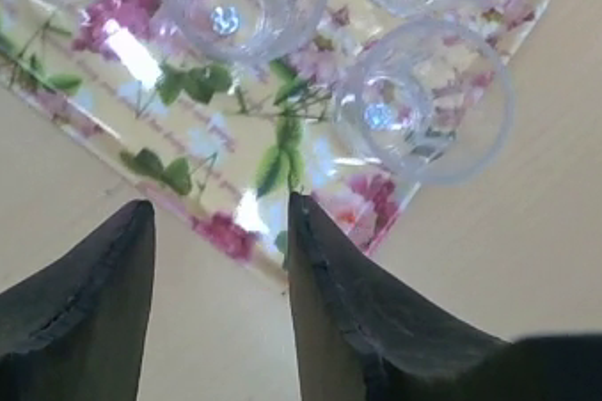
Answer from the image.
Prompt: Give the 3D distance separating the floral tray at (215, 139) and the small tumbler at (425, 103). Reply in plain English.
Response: Roughly 4.1 inches.

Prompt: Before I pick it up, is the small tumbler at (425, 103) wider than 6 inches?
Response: no

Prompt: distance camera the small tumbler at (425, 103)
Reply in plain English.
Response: Looks like 13.4 inches.

